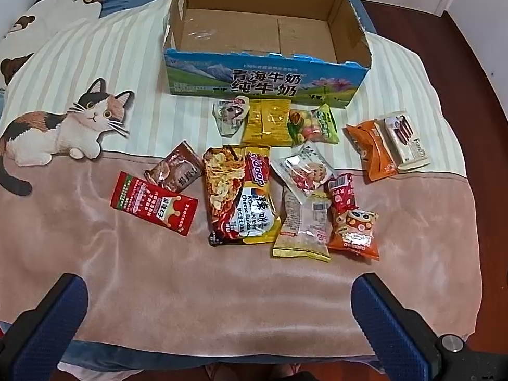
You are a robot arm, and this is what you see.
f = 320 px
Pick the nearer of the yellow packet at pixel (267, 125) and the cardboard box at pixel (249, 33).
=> The closer one is the yellow packet.
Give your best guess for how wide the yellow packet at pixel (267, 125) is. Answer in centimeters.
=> Maybe 7.5 centimeters.
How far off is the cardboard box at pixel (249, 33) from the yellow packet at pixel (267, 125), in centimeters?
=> My estimate is 24.3 centimeters.
